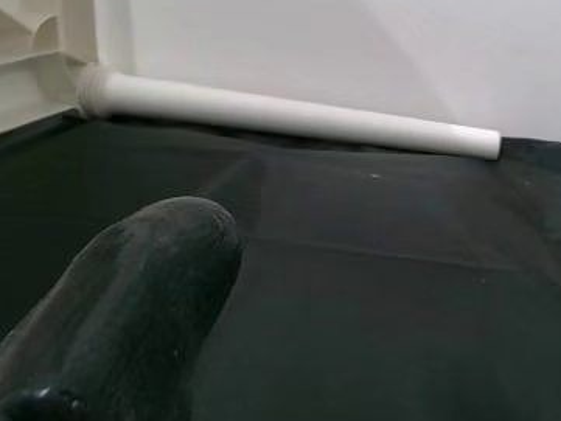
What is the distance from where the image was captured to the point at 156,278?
0.078 meters

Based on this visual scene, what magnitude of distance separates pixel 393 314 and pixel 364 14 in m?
0.358

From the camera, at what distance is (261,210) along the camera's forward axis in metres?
0.380

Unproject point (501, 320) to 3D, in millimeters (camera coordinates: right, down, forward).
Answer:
(94, 47, 261)

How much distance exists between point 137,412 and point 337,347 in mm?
181

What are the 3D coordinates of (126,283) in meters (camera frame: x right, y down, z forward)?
(-0.017, 0.008, 0.075)

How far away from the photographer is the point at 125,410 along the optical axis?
6.9cm

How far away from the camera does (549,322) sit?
259 mm

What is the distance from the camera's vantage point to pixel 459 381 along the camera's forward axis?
0.226m

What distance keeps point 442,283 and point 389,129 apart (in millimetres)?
251

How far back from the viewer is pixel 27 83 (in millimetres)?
533

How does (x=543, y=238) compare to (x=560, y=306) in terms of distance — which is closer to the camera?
(x=560, y=306)

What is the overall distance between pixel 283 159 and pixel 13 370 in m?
0.419

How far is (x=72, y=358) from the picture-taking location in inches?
2.56

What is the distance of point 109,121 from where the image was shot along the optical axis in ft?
1.850

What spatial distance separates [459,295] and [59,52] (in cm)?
43.4

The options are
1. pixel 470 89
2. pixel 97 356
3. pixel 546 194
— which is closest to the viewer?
pixel 97 356

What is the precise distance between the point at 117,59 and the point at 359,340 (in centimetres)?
47.9

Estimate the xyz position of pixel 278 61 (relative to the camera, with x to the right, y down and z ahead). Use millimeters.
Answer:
(-1, -141, 588)

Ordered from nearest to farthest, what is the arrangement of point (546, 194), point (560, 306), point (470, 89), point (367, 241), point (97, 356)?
point (97, 356), point (560, 306), point (367, 241), point (546, 194), point (470, 89)

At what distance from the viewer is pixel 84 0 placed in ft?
1.924

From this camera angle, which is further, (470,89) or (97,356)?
(470,89)
